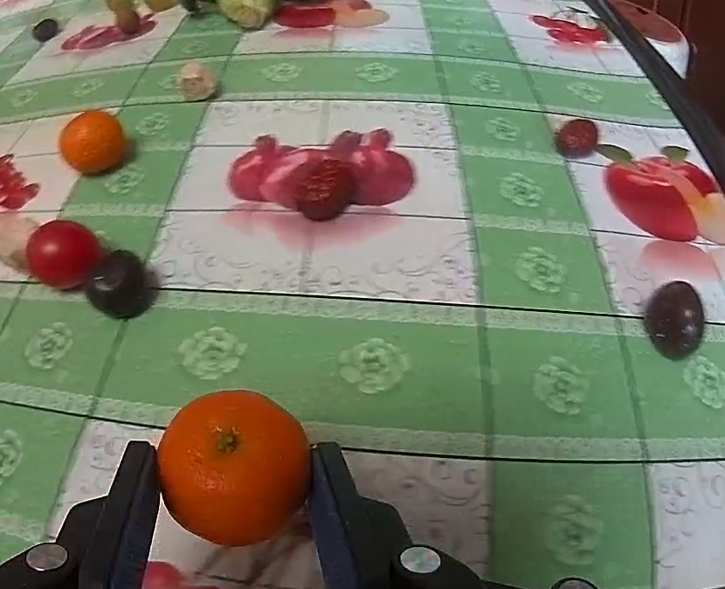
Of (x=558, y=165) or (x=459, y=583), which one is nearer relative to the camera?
(x=459, y=583)

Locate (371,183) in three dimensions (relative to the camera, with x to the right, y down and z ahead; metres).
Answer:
(0.005, -0.050, 0.243)

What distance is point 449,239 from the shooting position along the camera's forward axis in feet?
0.727

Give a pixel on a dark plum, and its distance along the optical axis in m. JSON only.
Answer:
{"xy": [120, 284], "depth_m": 0.184}

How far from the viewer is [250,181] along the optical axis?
0.803 feet

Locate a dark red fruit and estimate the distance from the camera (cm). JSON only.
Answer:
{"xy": [325, 190], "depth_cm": 22.2}

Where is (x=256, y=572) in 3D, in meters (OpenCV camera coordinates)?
(-0.027, 0.079, 0.136)

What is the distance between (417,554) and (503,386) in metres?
0.107

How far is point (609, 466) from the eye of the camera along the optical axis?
0.525 ft

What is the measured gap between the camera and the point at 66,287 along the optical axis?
0.643ft

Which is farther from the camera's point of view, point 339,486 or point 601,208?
point 601,208

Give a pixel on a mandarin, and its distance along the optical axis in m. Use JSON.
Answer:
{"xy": [234, 467], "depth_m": 0.103}

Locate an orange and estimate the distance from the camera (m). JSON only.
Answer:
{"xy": [92, 141], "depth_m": 0.232}

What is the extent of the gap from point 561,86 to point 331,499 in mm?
301

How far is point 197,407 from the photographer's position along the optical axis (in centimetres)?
11.2

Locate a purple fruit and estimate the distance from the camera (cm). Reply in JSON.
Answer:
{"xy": [673, 316], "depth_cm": 17.8}

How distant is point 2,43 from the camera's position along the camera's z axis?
41.0 centimetres

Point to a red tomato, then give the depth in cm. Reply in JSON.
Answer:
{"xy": [61, 252], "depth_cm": 18.8}

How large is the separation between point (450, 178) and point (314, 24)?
0.657 ft

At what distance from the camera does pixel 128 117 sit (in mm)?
284

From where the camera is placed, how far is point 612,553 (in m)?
0.141

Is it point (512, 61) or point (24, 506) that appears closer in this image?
point (24, 506)

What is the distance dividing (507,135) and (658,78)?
0.526ft
